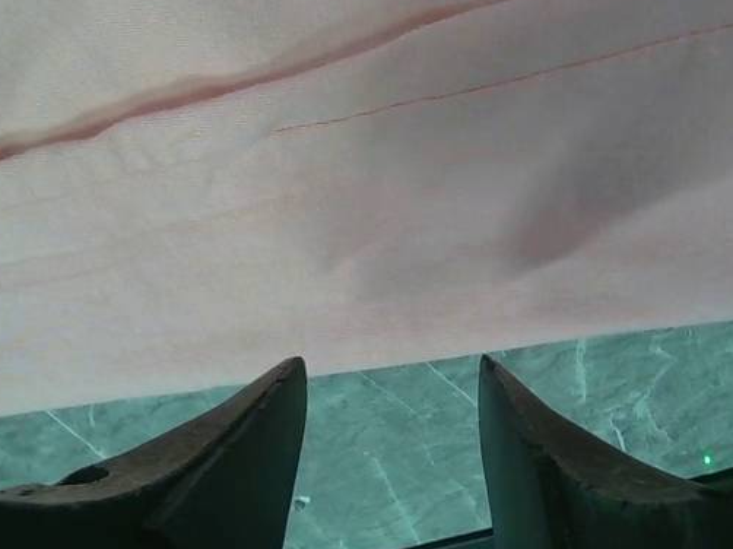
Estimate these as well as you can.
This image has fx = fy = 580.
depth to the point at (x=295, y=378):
0.14 m
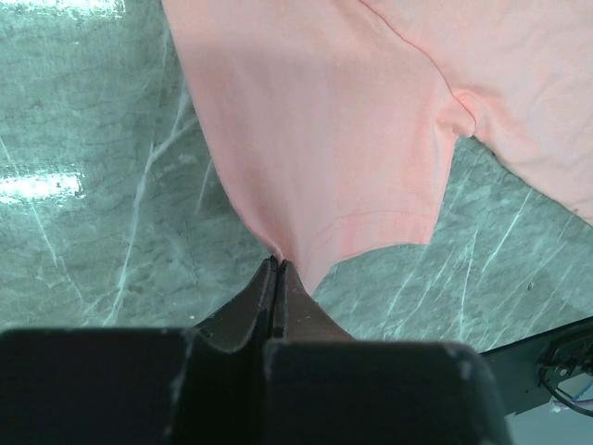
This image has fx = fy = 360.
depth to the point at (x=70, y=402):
0.03 m
